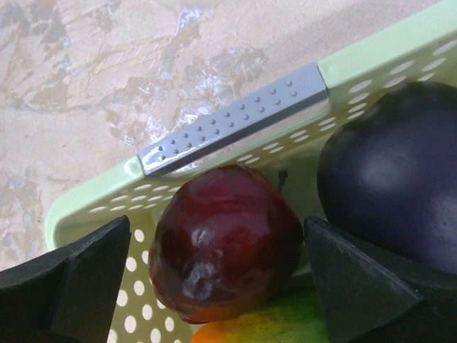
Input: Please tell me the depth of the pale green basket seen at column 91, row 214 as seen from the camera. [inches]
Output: about 6 inches
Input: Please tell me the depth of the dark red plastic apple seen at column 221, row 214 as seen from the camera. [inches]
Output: about 5 inches
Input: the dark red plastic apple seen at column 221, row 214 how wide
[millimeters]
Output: about 72 millimeters
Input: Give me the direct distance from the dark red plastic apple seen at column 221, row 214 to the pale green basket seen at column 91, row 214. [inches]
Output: about 3 inches
